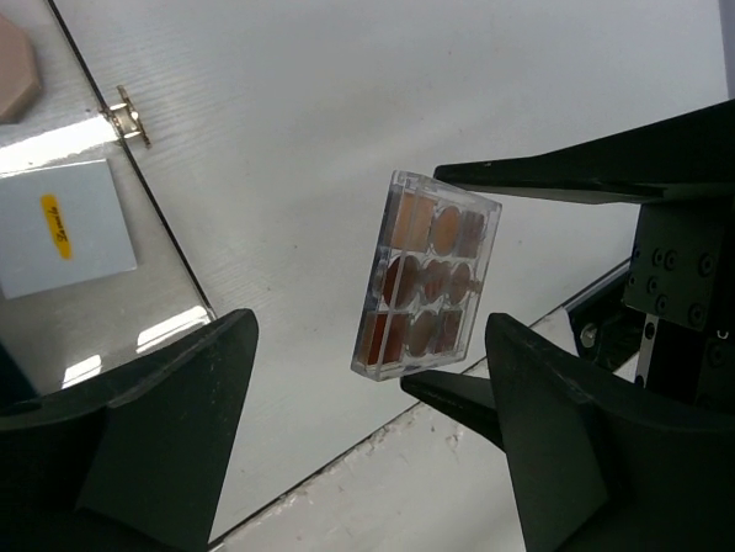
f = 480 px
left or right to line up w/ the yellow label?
From what I can see, left.
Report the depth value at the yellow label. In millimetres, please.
308 mm.
